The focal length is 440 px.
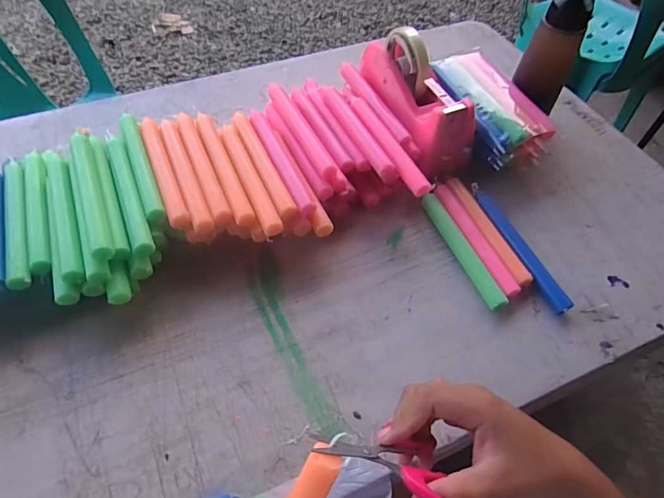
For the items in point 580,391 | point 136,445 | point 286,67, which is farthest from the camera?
point 580,391

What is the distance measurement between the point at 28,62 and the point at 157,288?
1858 millimetres

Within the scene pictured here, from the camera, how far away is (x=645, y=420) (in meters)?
1.101

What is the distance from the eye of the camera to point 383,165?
475 mm

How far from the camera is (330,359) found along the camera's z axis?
0.415m

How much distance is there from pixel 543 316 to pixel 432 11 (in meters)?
2.049

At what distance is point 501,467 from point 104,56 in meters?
2.078

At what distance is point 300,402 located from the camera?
392 mm

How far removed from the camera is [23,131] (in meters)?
0.580

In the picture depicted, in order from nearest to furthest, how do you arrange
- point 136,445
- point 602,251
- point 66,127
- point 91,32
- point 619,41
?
point 136,445
point 602,251
point 66,127
point 619,41
point 91,32

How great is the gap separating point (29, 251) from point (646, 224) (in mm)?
660

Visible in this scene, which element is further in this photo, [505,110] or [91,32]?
[91,32]

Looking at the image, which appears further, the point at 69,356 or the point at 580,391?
the point at 580,391

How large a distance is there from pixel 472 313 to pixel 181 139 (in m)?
0.362

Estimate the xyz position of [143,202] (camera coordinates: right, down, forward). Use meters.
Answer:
(-0.185, -0.046, 0.436)

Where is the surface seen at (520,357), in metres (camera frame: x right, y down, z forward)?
(0.179, 0.103, 0.423)

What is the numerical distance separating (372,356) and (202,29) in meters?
1.963

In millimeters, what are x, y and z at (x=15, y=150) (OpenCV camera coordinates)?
(-394, -122, 552)

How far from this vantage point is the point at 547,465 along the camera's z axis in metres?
0.285

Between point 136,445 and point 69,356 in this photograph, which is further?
point 69,356

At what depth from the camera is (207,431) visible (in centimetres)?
37.6

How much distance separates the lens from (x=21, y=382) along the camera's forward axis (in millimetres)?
392

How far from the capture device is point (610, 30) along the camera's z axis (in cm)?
128.3
